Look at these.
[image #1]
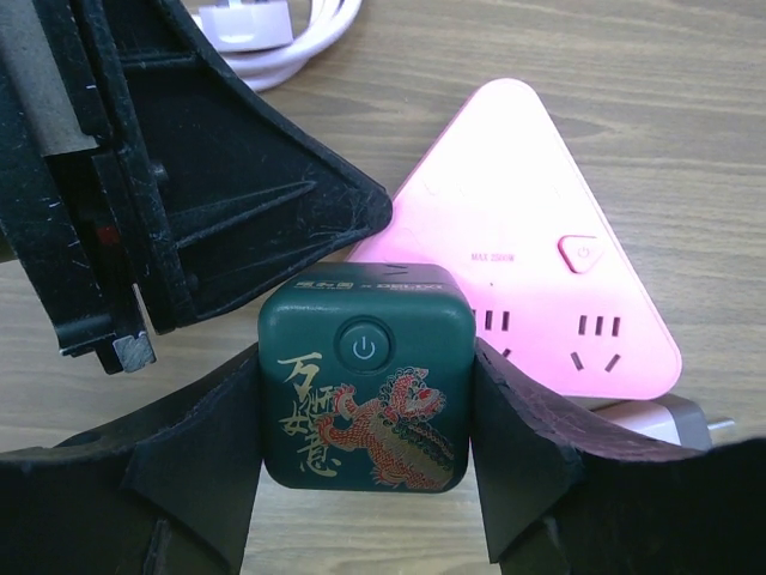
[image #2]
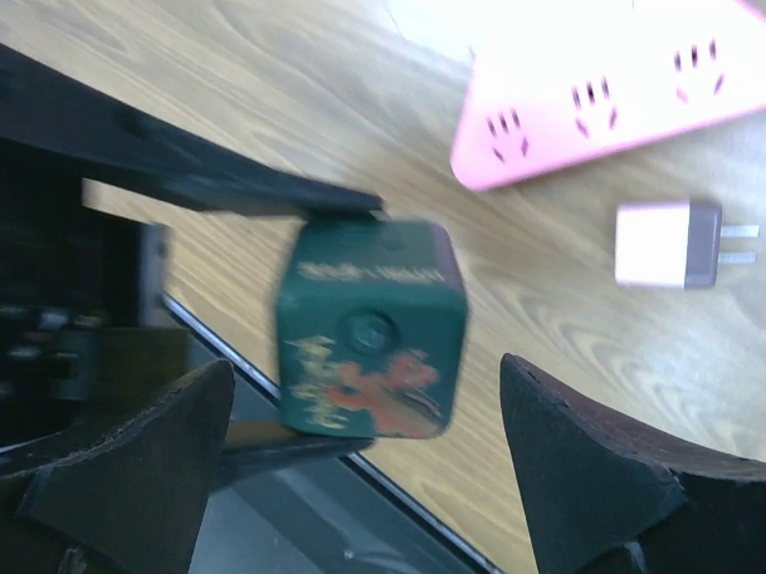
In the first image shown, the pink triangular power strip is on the right.
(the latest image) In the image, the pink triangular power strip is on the right.
